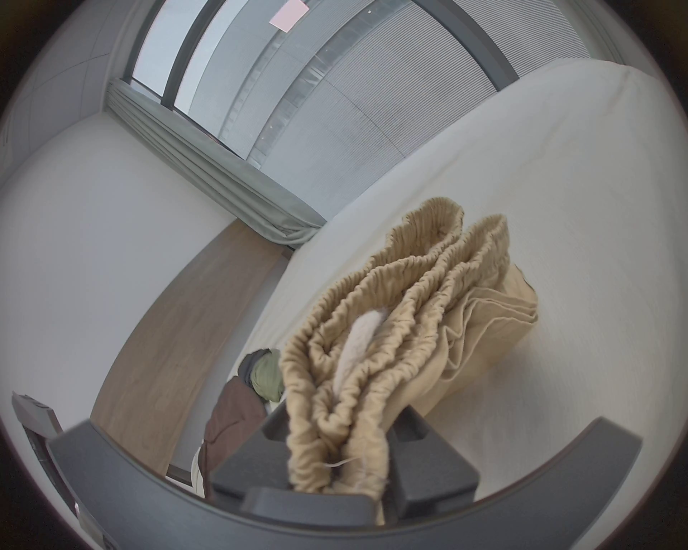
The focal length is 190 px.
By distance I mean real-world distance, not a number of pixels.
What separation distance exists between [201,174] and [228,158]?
0.223 m

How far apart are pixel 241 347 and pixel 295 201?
0.868 metres

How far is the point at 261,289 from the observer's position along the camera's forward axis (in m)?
1.012

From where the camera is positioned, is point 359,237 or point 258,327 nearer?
point 359,237

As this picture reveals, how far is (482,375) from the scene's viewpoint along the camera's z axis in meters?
0.116

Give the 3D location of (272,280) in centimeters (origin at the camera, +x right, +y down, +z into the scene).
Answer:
(-42.9, 2.6, 108.5)

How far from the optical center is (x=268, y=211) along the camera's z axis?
105.0 cm

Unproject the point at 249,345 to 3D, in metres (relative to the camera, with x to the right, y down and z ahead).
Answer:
(-0.390, 0.292, 0.699)

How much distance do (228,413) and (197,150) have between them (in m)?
1.326

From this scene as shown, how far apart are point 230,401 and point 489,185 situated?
67.3 cm

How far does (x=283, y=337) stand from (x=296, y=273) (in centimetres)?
38.8

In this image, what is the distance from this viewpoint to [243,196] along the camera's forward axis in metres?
0.984

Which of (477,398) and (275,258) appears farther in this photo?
(275,258)

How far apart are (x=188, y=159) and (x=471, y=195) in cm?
144.4

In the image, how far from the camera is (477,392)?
110 millimetres

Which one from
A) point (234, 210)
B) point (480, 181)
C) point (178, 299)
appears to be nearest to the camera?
point (480, 181)

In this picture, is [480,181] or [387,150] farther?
[387,150]

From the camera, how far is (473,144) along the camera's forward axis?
33.2 cm

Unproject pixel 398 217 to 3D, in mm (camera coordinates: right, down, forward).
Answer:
(126, -131, 402)

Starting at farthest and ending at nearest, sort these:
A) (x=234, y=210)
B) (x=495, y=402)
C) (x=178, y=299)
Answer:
(x=234, y=210) > (x=178, y=299) > (x=495, y=402)

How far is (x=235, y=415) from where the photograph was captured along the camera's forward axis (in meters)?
0.308

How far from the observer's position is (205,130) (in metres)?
0.840

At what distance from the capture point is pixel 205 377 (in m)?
0.638
